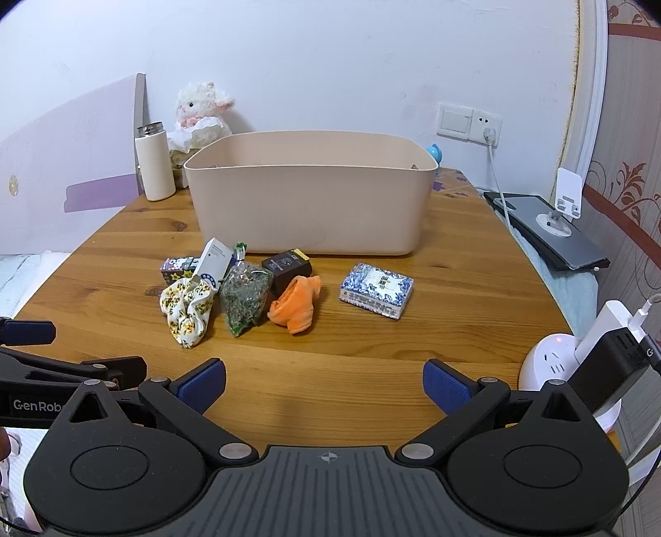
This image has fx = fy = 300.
Seen from the camera, the spot at (481, 177) lies at a depth of 29.2 inches.
Seen from the camera, the spot at (84, 165) lies at a depth of 26.9 inches.
Seen from the camera, the spot at (390, 170) lies at a depth of 11.6 inches.
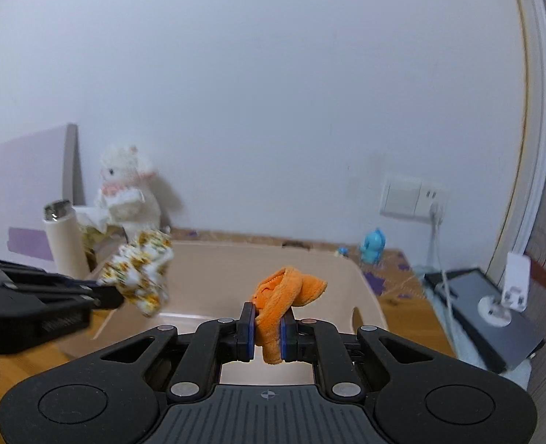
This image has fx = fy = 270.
Seen from the camera, the spot at (192, 124) lies at a depth of 22.5 inches.
Seen from the camera, the spot at (245, 218) lies at a depth of 25.6 inches.
Seen from the camera, the spot at (399, 328) lies at a depth of 15.0 inches.
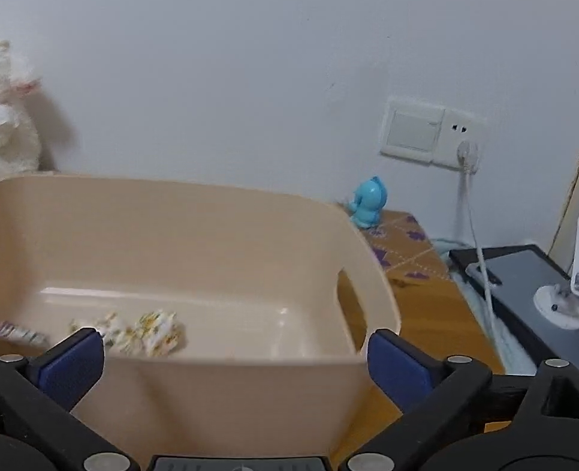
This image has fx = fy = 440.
Seen from the camera, the spot at (253, 94) lies at a depth of 24.5 inches.
Seen from the camera, the spot at (412, 6) lies at a depth of 22.6 inches.
Seen from the camera, the spot at (309, 181) lies at a depth of 27.3 inches.
